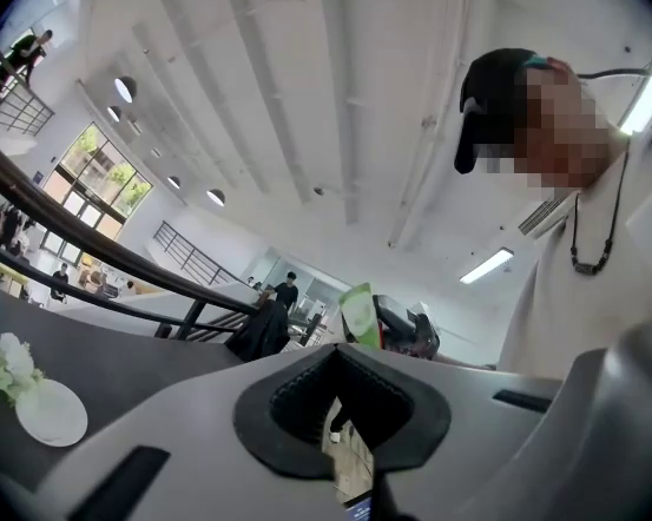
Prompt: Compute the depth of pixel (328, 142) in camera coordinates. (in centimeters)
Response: 249.9 cm

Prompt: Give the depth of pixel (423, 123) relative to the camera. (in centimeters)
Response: 135.1 cm

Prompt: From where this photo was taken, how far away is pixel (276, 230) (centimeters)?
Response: 442.0 cm

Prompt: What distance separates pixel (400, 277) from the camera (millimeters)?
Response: 3450 mm

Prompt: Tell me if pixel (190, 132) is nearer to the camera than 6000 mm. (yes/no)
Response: Yes

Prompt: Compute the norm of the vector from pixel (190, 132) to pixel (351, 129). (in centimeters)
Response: 380.0 cm

